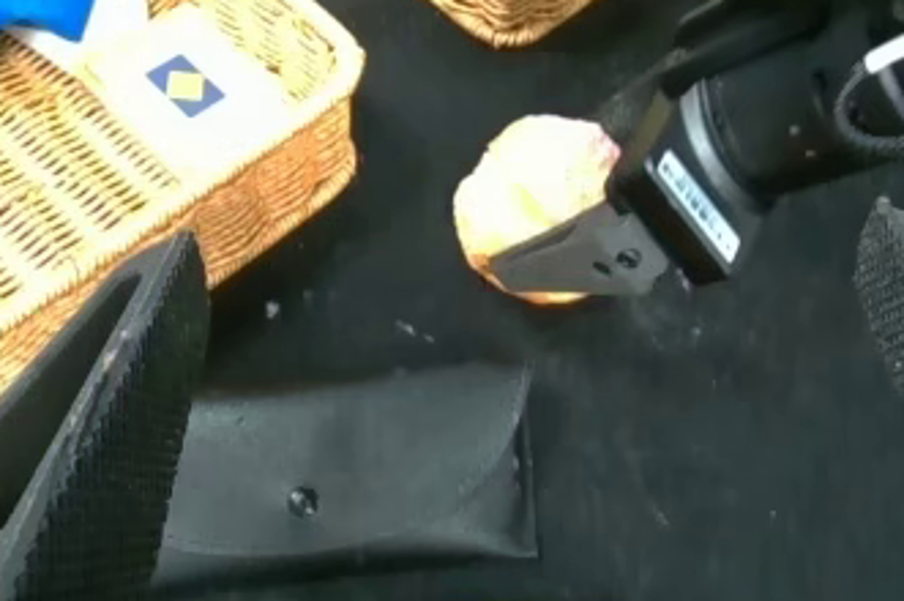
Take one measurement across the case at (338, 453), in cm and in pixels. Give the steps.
True size ≈ 5.8 cm
Edge pixels: (333, 387), (348, 559)
Apparent size = sqrt((348 - 333)^2 + (559 - 387)^2) = 173 px
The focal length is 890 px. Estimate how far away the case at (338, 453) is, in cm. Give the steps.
Distance = focal length * true size / apparent size = 890 * 5.8 / 173 = 29.8 cm
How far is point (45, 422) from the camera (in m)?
0.09
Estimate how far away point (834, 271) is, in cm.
40.1
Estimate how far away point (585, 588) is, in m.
0.32
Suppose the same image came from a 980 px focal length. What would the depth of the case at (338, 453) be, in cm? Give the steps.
Distance = focal length * true size / apparent size = 980 * 5.8 / 173 = 32.9 cm
